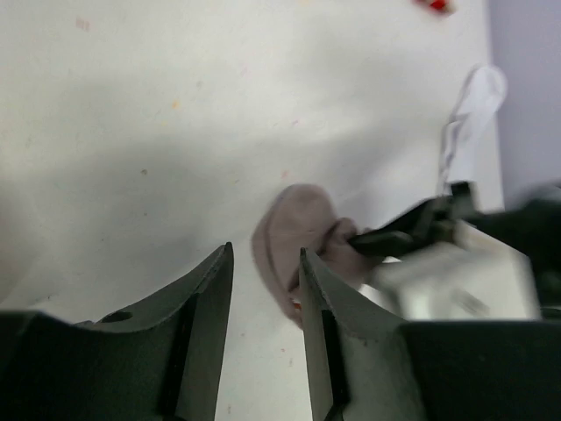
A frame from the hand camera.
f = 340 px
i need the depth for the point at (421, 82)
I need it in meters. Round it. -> Somewhere near 0.40 m.
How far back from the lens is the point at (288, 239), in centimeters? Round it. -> 26 cm or so.
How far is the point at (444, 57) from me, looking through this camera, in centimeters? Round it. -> I'd estimate 44 cm.
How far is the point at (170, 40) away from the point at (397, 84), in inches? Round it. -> That's roughly 10 in.
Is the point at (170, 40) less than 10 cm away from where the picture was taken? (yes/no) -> no
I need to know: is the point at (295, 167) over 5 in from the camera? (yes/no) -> yes
